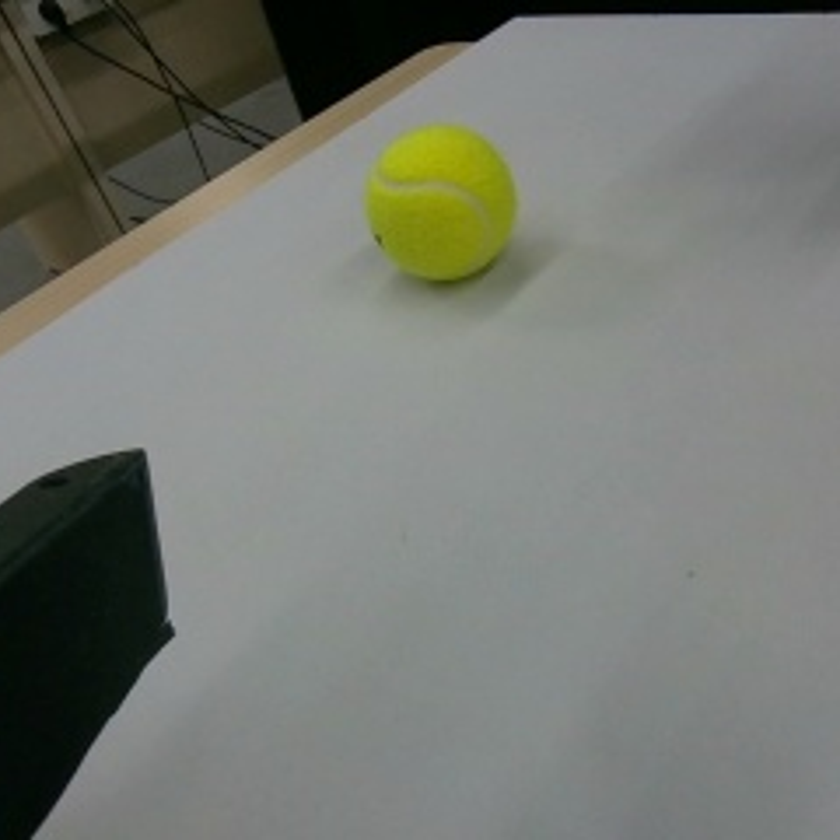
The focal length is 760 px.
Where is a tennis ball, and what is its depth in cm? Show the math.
Position in the image: (439, 201)
Endpoints: (441, 124), (441, 281)
Size in pixels = 281 - 124 = 157 px
True size ≈ 6.7 cm
Distance = focal length · true size / size in pixels = 760 · 6.7 / 157 = 32.4 cm
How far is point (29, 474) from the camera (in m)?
0.31
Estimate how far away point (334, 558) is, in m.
0.25
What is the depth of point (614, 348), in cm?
30.2
